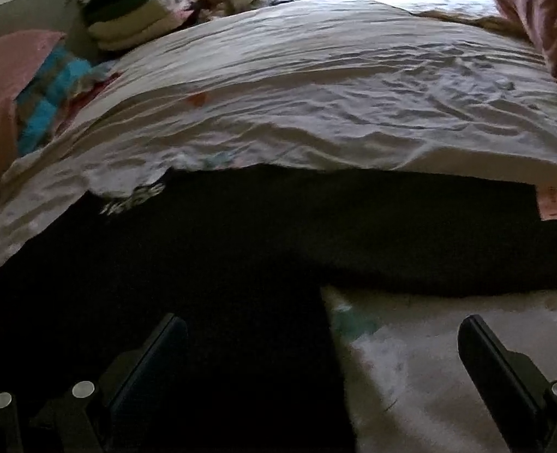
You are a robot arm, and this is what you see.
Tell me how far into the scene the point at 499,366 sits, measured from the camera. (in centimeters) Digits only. 7.1
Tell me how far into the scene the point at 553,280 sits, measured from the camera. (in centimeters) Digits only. 18.2
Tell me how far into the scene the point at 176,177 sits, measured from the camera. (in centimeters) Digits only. 39.9
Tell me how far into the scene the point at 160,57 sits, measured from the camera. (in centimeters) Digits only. 106.1
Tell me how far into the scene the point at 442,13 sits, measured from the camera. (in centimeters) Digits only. 74.7
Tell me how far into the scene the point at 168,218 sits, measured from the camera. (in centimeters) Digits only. 34.5
